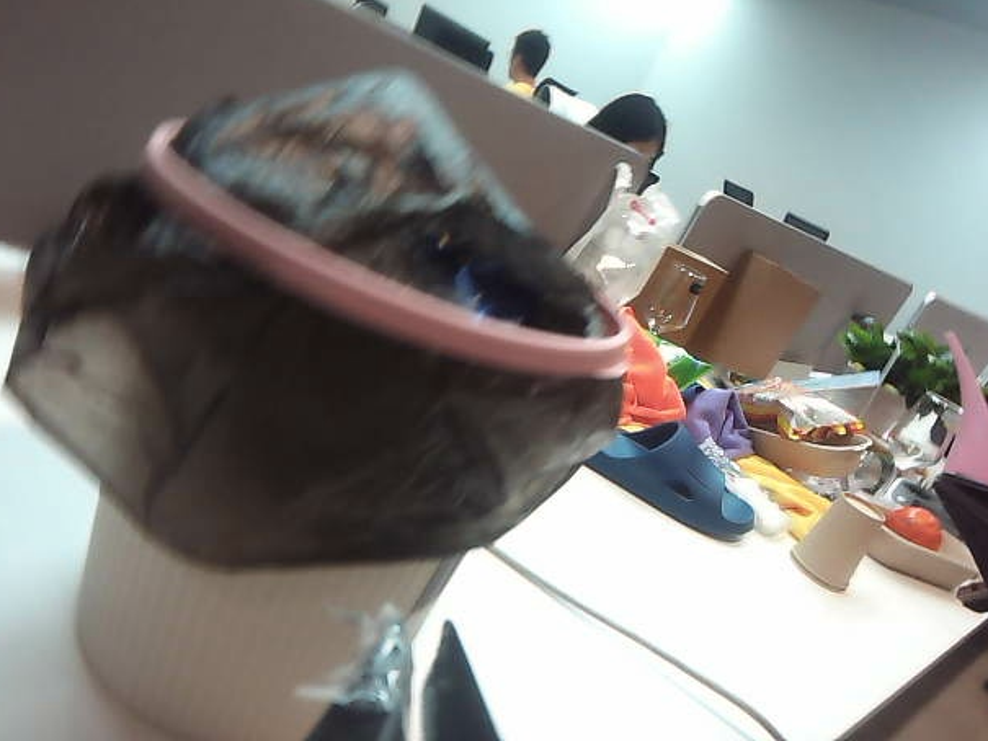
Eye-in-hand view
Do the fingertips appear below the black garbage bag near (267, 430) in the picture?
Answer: Yes.
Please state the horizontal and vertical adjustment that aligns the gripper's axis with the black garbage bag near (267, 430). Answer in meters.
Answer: Aligning the claw with the black garbage bag near (267, 430) in the gripper frame takes 0.08 meters left and 0.08 meters down.
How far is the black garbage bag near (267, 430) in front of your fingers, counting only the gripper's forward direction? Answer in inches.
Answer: Something like 6 inches.
